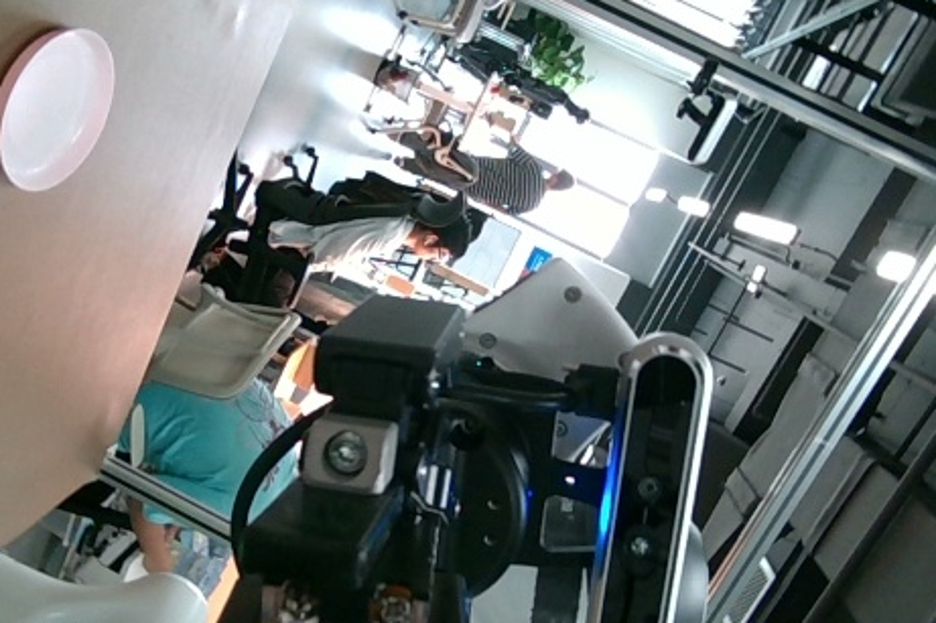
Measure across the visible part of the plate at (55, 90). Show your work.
Real span ≈ 18.3 cm
Edge pixels: (24, 189), (77, 29)
Span in the image = √((77 - 24)² + (189 - 29)²) = 169 px
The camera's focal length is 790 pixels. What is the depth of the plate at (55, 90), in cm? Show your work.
Depth = focal length · real span / span in the image = 790 · 18.3 / 169 = 85.5 cm
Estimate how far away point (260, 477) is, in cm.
28.4
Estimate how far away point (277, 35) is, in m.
1.400
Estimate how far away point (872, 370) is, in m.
1.278
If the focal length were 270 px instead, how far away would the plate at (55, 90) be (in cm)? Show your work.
Depth = focal length · real span / span in the image = 270 · 18.3 / 169 = 29.2 cm
